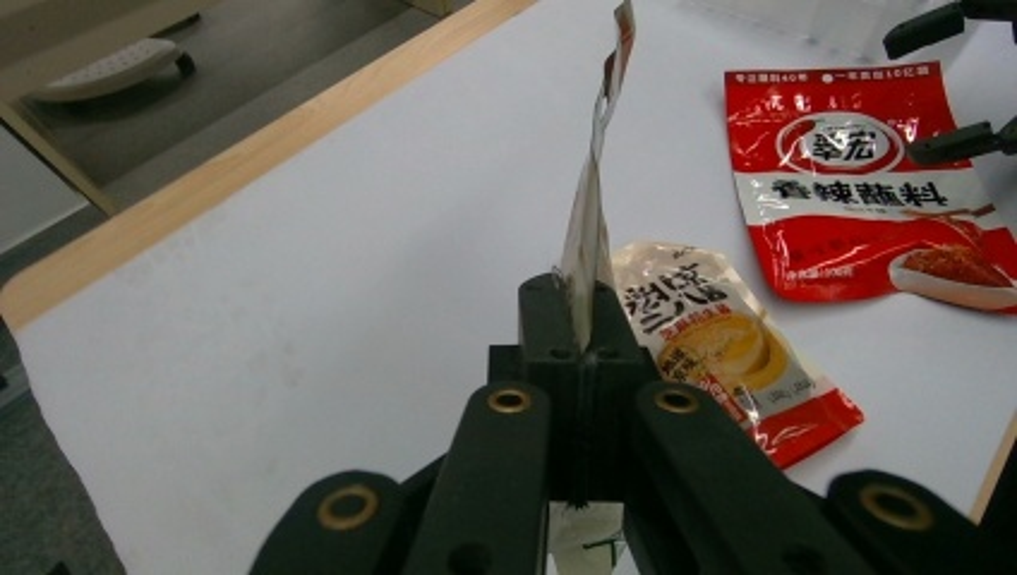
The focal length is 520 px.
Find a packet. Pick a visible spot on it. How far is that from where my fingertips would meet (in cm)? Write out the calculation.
Where the fingertips would meet: at (553, 322), depth ≈ 11.4 cm
Packet: at (711, 339), depth ≈ 29.2 cm
Forward = object depth − fingertip depth = 29.2 − 11.4 = 17.8 cm
Right of the fingertips ≈ 10.4 cm
Down from the fingertips ≈ 2.1 cm
Total distance = √(forward² + right² + down²) = √(17.8² + 10.4² + 2.1²) = 20.7 cm
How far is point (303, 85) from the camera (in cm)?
157.2
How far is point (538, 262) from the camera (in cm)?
35.7
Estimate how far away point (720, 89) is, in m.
0.445
